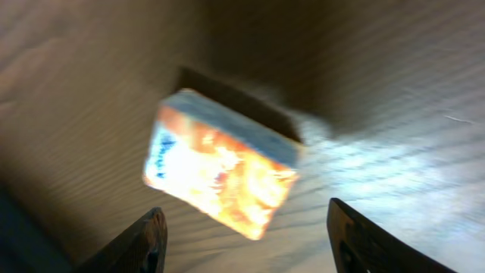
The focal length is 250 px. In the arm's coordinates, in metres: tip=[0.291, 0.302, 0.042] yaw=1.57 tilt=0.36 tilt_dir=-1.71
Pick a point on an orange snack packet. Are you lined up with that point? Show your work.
Orange snack packet: pixel (221, 163)
Where the gripper would land: (259, 188)
Error right in the picture ≈ -0.020 m
Error up in the picture ≈ 0.010 m
Picture right, in the arm's axes = (cos(yaw), sin(yaw)) = (cos(1.57), sin(1.57)) = (0.001, 1.000)
Picture up, in the arm's axes = (-sin(yaw), cos(yaw)) = (-1.000, 0.001)
Move = error right * picture right + error up * picture up = -0.020 * (0.001, 1.000) + 0.010 * (-1.000, 0.001) = (-0.010, -0.020) m
Goal = tip + move = (0.291, 0.302) + (-0.010, -0.020) = (0.281, 0.282) m
Distance to move = sqrt((-0.010)^2 + (-0.020)^2) = 0.022 m
Lined up (within 0.02 m)? 0.022 >= 0.02, so no
